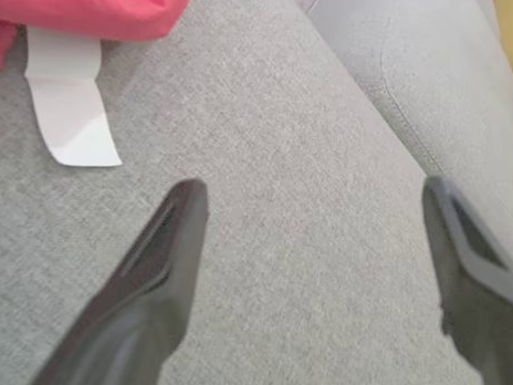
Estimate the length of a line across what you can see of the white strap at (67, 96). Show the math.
Real size ≈ 2.3 cm
Endpoints: (32, 103), (99, 91)
Size in the image = √((99 − 32)² + (103 − 91)²) = 68 px
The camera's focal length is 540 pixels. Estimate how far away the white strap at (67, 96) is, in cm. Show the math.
Depth = focal length × real size ÷ size in the image = 540 × 2.3 ÷ 68 = 18.3 cm
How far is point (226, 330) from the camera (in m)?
0.19
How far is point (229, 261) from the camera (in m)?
0.20
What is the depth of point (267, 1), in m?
0.35
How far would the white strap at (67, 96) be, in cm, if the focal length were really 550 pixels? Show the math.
Depth = focal length × real size ÷ size in the image = 550 × 2.3 ÷ 68 = 18.6 cm
